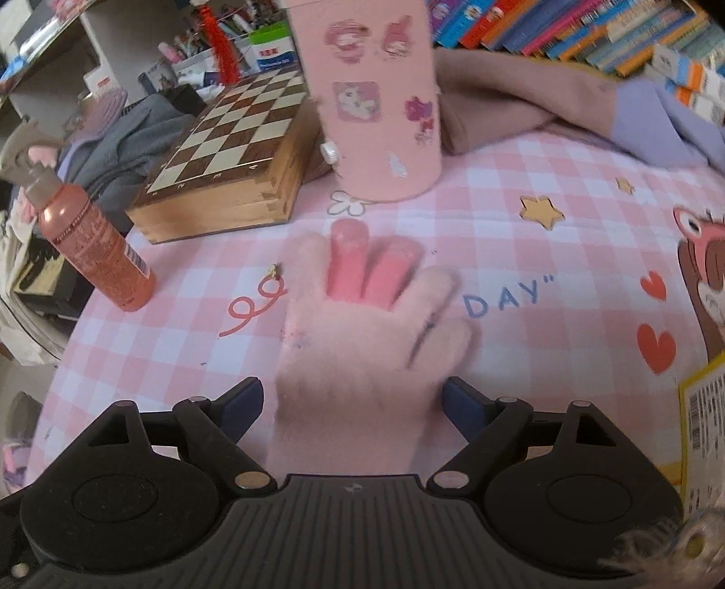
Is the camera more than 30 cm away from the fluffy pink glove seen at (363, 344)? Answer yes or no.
no
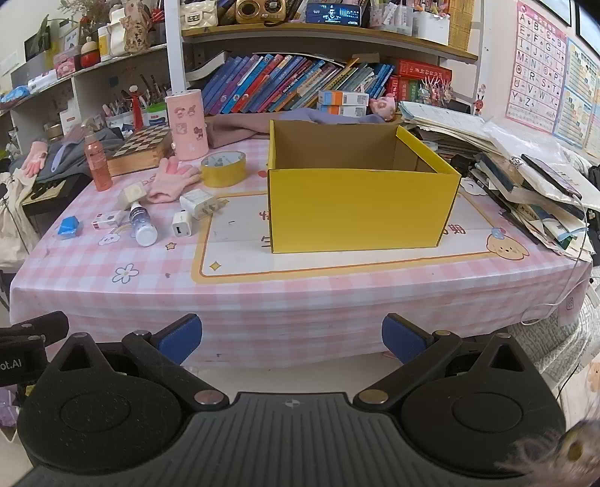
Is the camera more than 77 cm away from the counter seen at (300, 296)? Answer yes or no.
no
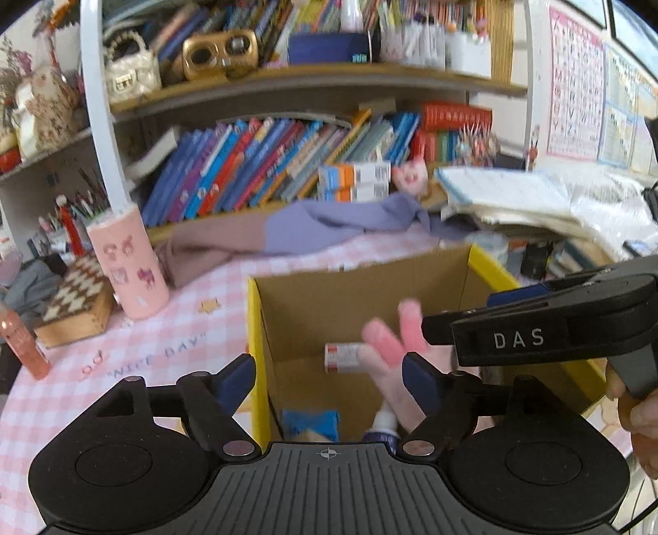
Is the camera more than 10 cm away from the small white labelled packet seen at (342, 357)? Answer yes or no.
yes
